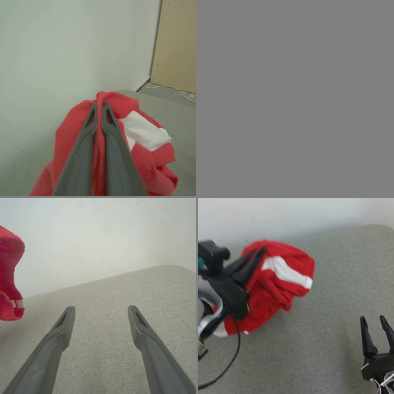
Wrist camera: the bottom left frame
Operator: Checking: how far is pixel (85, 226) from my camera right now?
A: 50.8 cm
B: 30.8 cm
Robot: A
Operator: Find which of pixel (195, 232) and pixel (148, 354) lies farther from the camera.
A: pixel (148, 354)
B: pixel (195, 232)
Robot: B
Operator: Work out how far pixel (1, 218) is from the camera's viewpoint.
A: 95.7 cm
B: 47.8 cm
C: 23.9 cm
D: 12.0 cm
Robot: B
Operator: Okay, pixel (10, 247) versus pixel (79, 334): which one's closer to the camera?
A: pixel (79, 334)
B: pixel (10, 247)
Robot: B
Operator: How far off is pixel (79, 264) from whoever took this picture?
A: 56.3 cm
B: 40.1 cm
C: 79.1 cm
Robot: A
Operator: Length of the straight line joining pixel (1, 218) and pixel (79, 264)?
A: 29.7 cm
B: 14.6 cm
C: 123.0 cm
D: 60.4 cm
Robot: A
